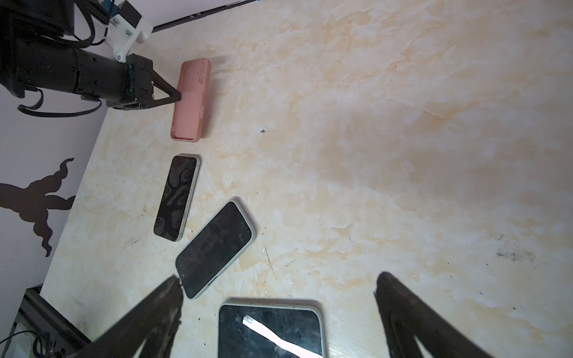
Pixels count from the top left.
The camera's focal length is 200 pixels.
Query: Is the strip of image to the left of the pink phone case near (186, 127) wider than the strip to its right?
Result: No
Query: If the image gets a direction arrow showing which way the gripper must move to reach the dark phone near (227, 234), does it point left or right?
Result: Left
